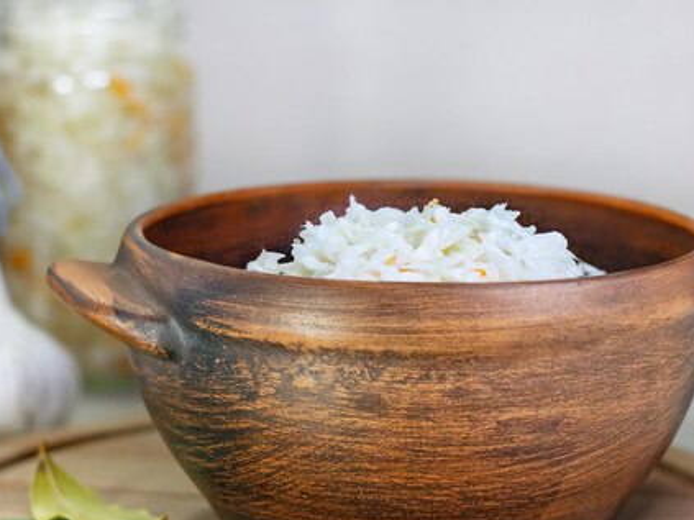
From the lens, the shredded cabbage at (425, 246) is about 25.1 in away.
